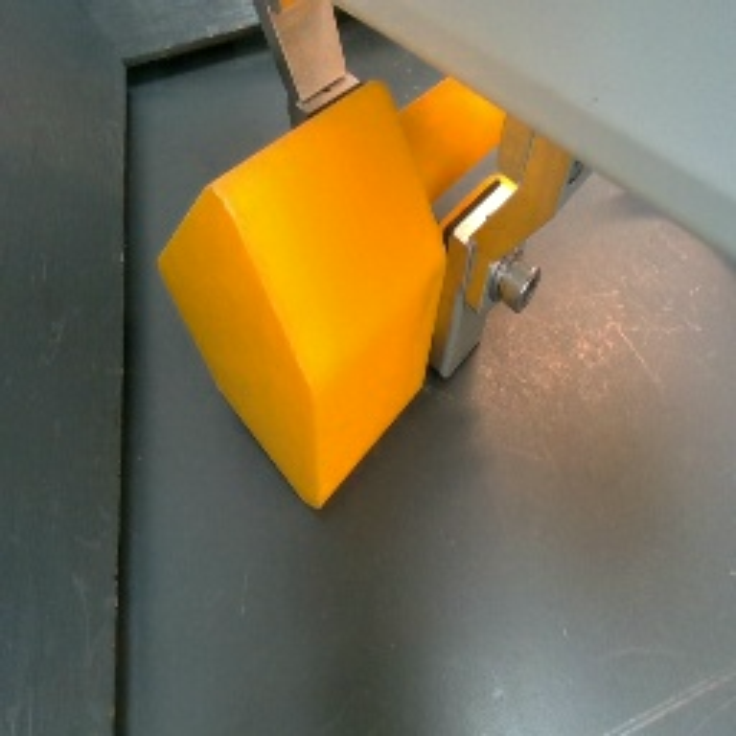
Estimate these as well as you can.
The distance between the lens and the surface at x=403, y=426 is 13 centimeters.
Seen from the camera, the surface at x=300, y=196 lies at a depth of 9 centimeters.
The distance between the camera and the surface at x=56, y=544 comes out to 10 centimeters.
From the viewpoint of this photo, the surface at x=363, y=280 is 10 centimeters away.
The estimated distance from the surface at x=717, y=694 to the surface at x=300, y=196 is 12 centimeters.
